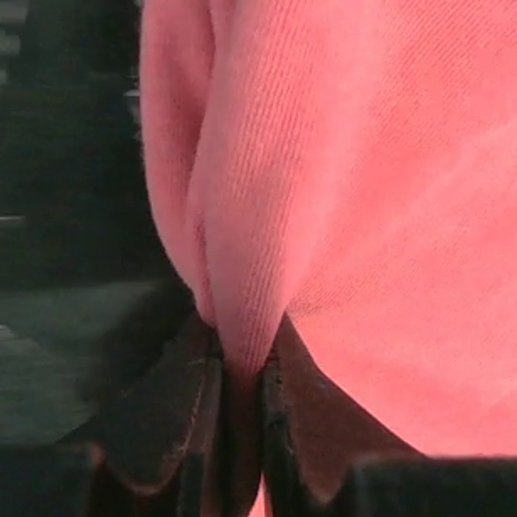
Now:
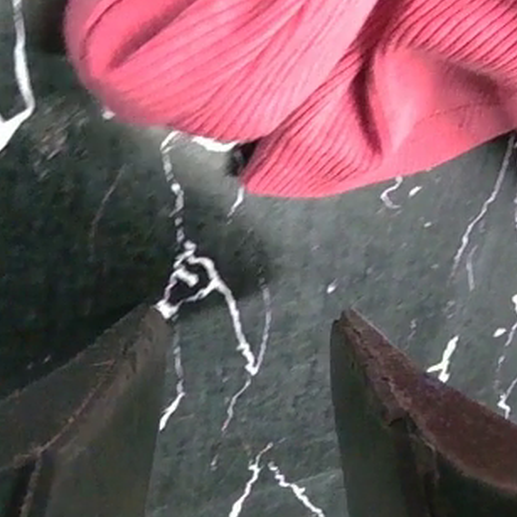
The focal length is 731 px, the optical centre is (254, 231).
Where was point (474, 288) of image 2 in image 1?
out of view
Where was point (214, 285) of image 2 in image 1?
out of view
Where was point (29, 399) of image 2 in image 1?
on the gripper
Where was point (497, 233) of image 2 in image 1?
out of view
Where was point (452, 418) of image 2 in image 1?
on the gripper
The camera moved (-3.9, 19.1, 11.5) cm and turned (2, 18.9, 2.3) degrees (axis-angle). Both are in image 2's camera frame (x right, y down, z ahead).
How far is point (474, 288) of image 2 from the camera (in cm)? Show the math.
Match in image 1: out of view, so can't triangulate
Estimated depth ≈ 19.5 cm
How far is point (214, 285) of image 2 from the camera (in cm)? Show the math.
Match in image 1: out of view, so can't triangulate
Estimated depth ≈ 15.4 cm
